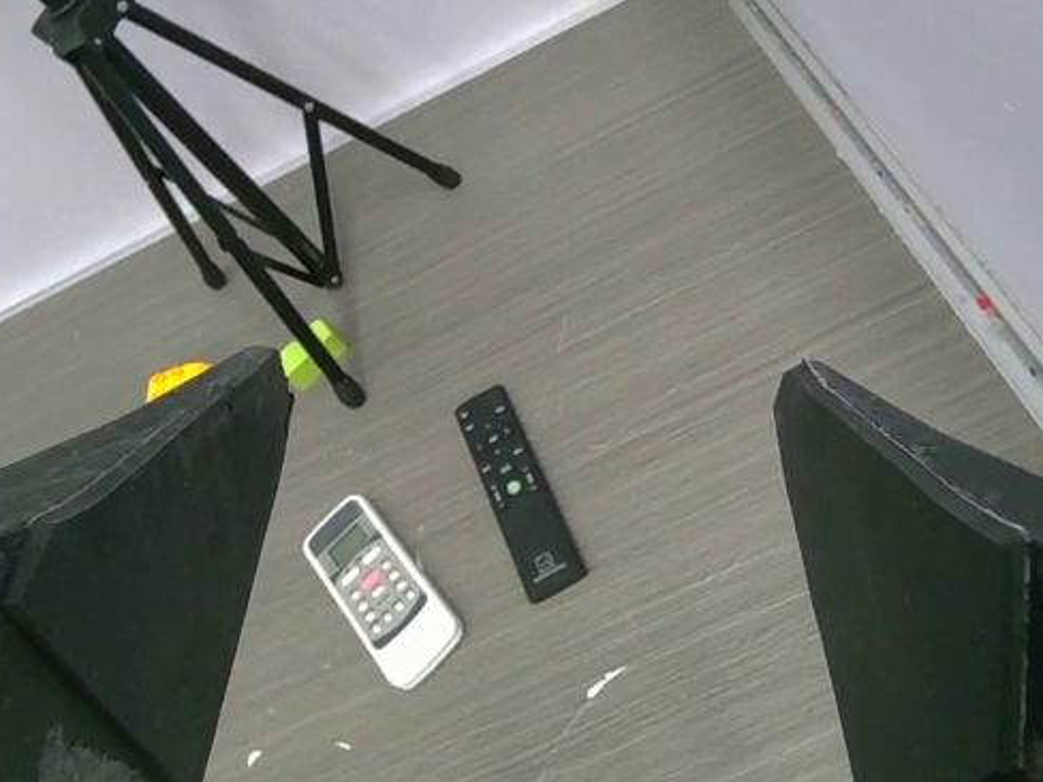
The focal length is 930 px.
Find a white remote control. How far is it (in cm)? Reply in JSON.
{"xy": [400, 618], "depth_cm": 58.3}
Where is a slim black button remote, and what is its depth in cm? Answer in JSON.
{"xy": [520, 496], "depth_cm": 59.4}
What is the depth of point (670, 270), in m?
0.667
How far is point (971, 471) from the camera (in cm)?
9.5
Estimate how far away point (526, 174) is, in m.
0.772
